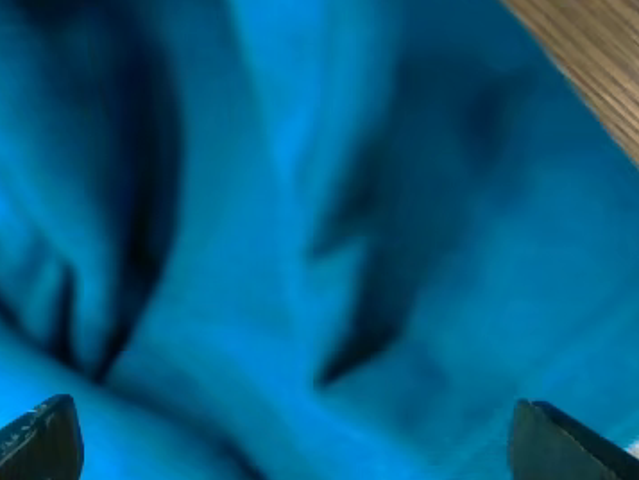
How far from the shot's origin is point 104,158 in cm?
16.0

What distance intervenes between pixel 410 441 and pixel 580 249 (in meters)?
0.06

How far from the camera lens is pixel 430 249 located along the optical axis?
14.7 cm

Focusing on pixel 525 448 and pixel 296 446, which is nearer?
pixel 525 448

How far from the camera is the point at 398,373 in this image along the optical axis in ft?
0.49

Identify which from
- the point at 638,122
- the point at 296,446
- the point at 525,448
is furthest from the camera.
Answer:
the point at 296,446

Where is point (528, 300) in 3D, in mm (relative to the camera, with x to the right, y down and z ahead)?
(51, 14, 142)

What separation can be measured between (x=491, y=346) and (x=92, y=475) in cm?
12.5

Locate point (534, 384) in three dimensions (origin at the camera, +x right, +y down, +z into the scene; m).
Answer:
(0.052, 0.035, 0.143)

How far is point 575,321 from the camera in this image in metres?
0.14

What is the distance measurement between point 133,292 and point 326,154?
0.07 meters

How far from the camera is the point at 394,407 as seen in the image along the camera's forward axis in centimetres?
15.0

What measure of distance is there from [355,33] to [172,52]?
55 millimetres

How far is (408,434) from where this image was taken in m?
0.15

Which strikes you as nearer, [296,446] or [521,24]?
[521,24]

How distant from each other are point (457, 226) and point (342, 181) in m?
0.03

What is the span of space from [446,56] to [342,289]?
63 mm

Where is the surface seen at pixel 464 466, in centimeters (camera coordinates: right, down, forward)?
(3.6, 5.6, 14.8)

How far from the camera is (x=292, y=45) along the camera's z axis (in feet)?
0.48

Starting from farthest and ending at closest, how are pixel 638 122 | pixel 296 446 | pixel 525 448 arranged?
pixel 296 446 > pixel 638 122 > pixel 525 448

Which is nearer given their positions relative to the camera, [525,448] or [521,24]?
[525,448]

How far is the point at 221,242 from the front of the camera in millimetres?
163

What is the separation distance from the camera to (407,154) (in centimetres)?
14.4
